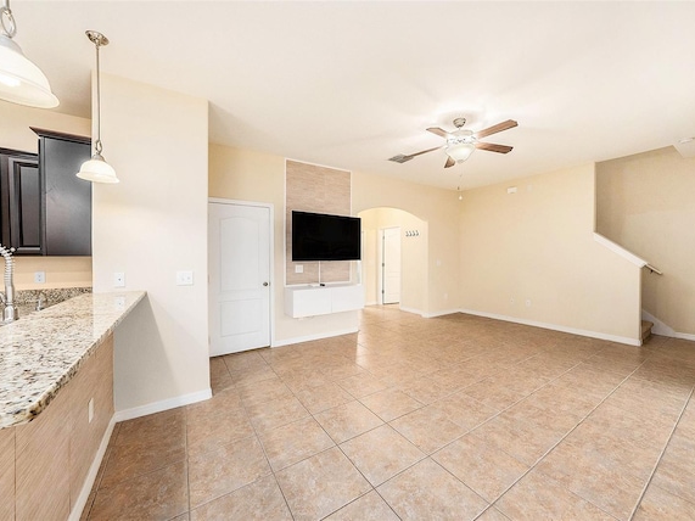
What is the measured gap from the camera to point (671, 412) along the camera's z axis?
2.34 m

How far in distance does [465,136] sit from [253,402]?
3.40 meters

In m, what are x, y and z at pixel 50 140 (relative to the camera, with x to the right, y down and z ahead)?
(-2.53, -1.03, 2.57)

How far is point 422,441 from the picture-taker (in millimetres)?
2110

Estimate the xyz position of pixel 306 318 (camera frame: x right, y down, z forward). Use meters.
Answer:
(-0.64, 0.93, 4.59)

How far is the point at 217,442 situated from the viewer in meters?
2.19

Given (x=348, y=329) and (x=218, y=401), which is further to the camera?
(x=348, y=329)

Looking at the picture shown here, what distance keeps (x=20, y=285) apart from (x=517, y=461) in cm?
459

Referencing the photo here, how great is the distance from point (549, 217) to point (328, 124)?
437 cm

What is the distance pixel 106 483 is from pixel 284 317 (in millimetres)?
2660

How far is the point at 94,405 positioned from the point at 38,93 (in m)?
1.84

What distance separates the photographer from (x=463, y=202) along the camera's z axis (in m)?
6.56

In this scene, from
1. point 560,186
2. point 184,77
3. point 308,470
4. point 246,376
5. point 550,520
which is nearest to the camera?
point 550,520

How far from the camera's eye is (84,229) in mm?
2717

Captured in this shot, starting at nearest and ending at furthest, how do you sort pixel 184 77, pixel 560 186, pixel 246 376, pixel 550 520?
pixel 550 520
pixel 184 77
pixel 246 376
pixel 560 186

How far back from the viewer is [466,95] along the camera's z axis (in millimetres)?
2588

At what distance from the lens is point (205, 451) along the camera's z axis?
2.10 m

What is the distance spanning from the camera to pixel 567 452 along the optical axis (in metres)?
1.93

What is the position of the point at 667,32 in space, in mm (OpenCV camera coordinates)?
(2166, -1539, 1793)

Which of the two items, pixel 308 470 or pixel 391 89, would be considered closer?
pixel 308 470

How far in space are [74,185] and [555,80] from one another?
430cm

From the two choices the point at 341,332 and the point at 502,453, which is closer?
the point at 502,453

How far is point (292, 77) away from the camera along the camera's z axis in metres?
2.44
